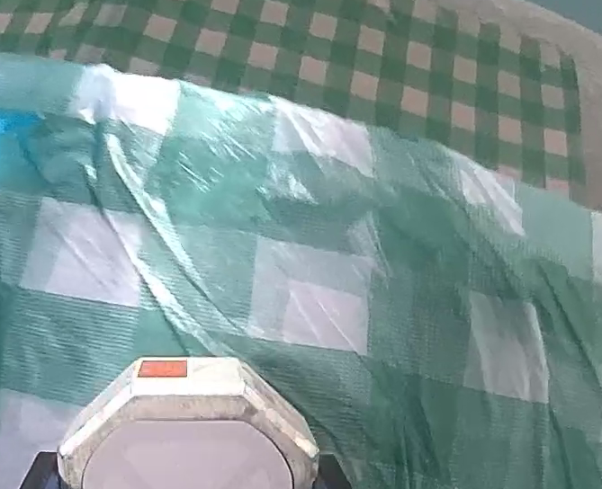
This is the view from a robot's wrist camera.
Which lies at the greater depth: the spot at column 362, row 3 or the spot at column 256, row 444? Tell me briefly. Answer: Looks like the spot at column 362, row 3.
What distance is the spot at column 49, row 36 from the camera at? Tell me briefly. Answer: 58.2 cm from the camera.
What distance is the spot at column 399, row 122 from the camera at? Tell me briefly. Answer: The spot at column 399, row 122 sits about 61.5 cm away.
